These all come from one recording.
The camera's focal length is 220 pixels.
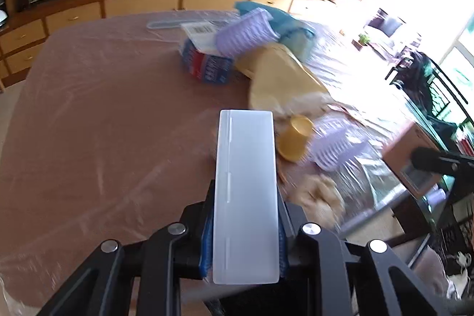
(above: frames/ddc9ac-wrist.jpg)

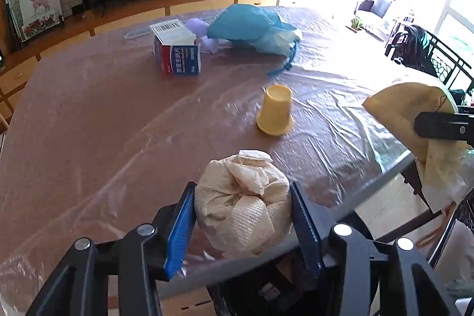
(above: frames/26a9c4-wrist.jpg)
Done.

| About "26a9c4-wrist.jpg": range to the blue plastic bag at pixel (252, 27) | 10.0 inches |
